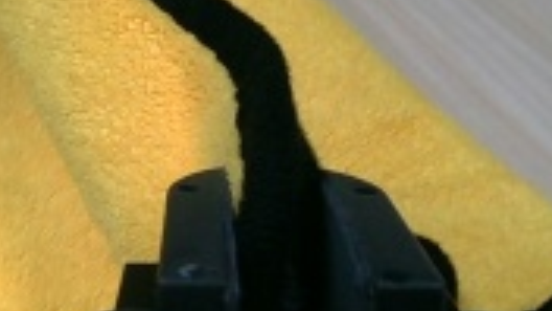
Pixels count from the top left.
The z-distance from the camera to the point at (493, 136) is 20.0 centimetres.
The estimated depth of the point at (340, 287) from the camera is 8.4 centimetres.
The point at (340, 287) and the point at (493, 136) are 13.0 centimetres apart.
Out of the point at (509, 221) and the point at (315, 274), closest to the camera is the point at (315, 274).
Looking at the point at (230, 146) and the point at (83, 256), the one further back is the point at (83, 256).
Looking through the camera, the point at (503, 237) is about 17.1 centimetres away.
